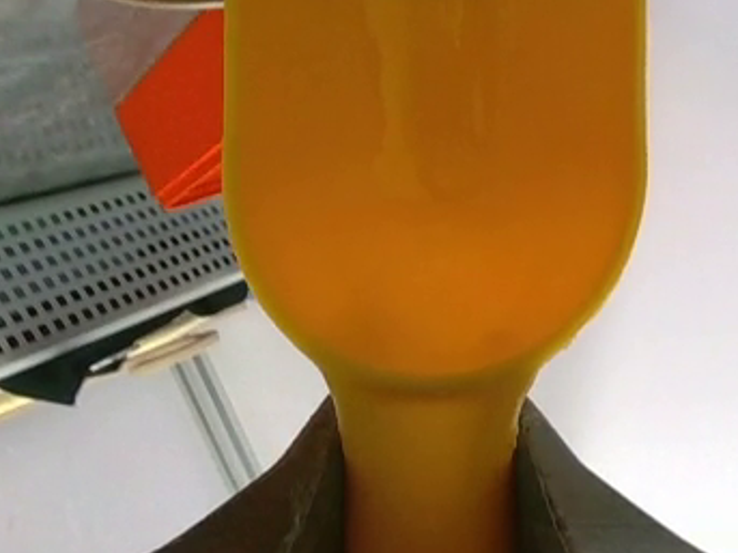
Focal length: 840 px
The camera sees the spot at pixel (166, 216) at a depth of 62.7 centimeters.
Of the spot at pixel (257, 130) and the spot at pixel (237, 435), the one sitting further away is the spot at pixel (237, 435).
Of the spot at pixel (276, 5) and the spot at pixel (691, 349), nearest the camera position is the spot at pixel (276, 5).
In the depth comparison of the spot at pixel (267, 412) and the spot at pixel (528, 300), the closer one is the spot at pixel (528, 300).
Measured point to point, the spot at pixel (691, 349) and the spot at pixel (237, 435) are 48.9 centimeters apart.
